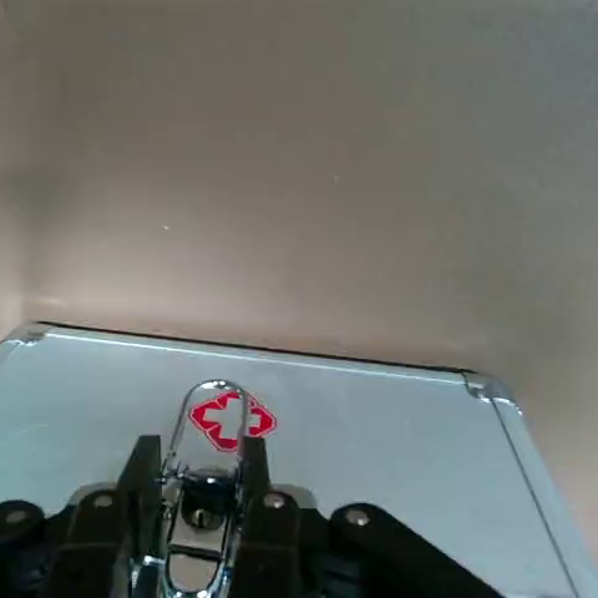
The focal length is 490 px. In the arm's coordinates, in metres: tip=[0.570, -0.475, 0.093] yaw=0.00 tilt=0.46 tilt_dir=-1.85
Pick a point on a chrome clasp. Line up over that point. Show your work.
Chrome clasp: pixel (197, 562)
Where the gripper would land: (203, 462)
Gap right in the picture ≈ 0.004 m
Gap up in the picture ≈ -0.006 m
Picture right, in the arm's axes = (cos(yaw), sin(yaw)) = (cos(0.00), sin(0.00)) = (1.000, 0.000)
Picture up, in the arm's axes = (-sin(yaw), cos(yaw)) = (0.000, 1.000)
Move = gap right × picture right + gap up × picture up = 0.004 × (1.000, 0.000) + (-0.006) × (0.000, 1.000) = (0.004, -0.006) m
New position = tip + move = (0.570, -0.475) + (0.004, -0.006) = (0.574, -0.481) m
Length of the move = √(0.004² + (-0.006)²) = 0.007 m
Lined up before moving (within 0.02 m)? 0.007 < 0.02, so yes
